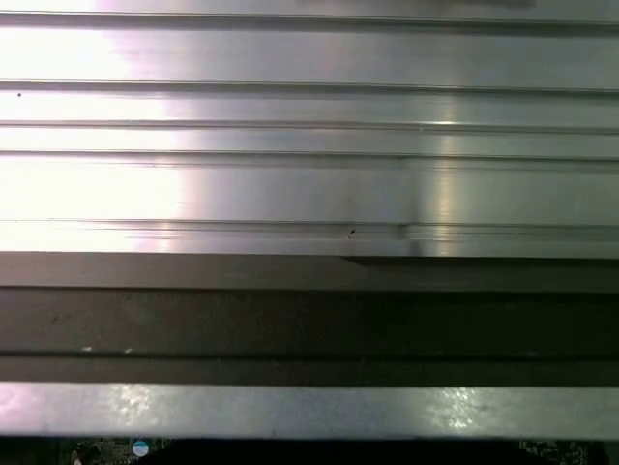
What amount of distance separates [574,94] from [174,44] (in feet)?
0.752

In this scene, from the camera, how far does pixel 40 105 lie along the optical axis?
0.699ft

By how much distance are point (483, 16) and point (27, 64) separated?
10.19 inches

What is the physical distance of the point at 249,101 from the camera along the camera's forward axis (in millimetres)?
216

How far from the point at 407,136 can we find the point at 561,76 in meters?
0.094

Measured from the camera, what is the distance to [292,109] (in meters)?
0.217

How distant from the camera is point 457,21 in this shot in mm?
216

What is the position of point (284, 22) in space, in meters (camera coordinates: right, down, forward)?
(-0.013, -0.122, 0.216)

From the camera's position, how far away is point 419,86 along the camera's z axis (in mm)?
216

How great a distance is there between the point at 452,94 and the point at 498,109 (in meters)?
0.029

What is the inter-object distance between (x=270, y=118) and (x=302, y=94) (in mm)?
23

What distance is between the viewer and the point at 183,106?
21.6cm

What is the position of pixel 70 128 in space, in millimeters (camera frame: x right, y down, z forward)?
(-136, -62, 217)

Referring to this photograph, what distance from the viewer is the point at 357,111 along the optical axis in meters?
0.218

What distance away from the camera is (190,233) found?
231 mm

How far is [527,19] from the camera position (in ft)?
0.708

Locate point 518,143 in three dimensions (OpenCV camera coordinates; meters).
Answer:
(0.123, -0.055, 0.222)

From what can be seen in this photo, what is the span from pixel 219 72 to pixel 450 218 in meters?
0.156
